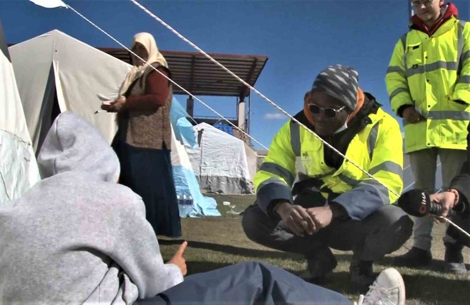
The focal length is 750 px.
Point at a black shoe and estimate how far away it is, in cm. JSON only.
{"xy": [413, 258], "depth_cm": 337.3}
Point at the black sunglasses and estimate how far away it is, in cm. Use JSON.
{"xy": [325, 110], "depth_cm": 329.4}
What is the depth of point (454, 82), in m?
3.374
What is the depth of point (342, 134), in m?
3.302
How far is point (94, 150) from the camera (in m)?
2.787
